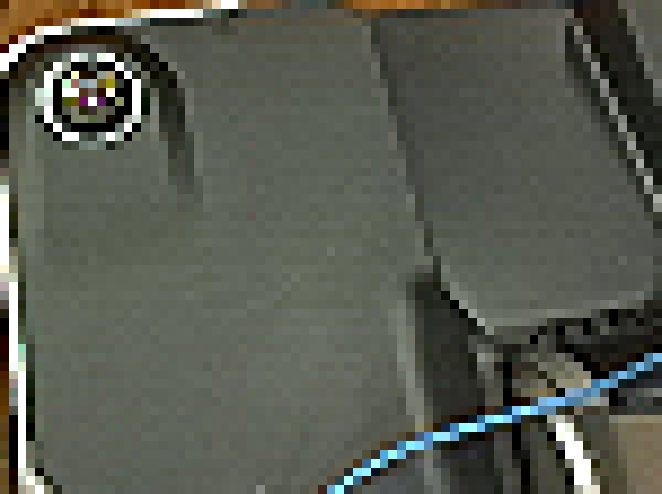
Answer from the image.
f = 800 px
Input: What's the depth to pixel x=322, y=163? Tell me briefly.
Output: From the viewpoint of this photo, pixel x=322, y=163 is 45.6 cm away.
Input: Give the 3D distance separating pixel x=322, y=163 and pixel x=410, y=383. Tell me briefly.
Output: Straight-line distance, pixel x=322, y=163 to pixel x=410, y=383: 13.2 cm.
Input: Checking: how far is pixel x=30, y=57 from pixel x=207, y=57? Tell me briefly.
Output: Pixel x=30, y=57 and pixel x=207, y=57 sit about 9.4 cm from each other.
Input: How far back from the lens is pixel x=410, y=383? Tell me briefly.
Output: The distance from the camera to pixel x=410, y=383 is 42.8 cm.
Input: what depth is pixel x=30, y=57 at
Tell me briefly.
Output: From the lens, pixel x=30, y=57 is about 43.8 cm away.
